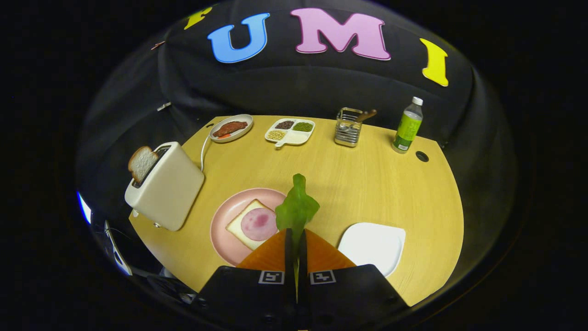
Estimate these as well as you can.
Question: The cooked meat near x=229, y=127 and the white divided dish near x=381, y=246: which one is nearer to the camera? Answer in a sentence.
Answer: When the cooked meat near x=229, y=127 and the white divided dish near x=381, y=246 are compared by distance to the camera, the closer is the white divided dish.

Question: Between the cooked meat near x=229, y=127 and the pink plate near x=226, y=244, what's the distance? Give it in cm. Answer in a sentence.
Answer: The distance from the cooked meat near x=229, y=127 to the pink plate near x=226, y=244 is 52.6 centimetres.

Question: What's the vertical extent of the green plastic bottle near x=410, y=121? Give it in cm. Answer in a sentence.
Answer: The green plastic bottle near x=410, y=121 rises 19.6 centimetres from the table.

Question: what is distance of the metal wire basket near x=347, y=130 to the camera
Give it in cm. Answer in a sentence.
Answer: From the viewpoint of this photo, the metal wire basket near x=347, y=130 is 41.4 centimetres away.

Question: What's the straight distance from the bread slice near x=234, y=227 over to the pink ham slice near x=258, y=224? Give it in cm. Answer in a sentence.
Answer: Measured point to point, the bread slice near x=234, y=227 and the pink ham slice near x=258, y=224 are 5.2 centimetres apart.

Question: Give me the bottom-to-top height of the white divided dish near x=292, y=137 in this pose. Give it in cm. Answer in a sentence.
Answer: The white divided dish near x=292, y=137 rises 2.0 centimetres from the table.

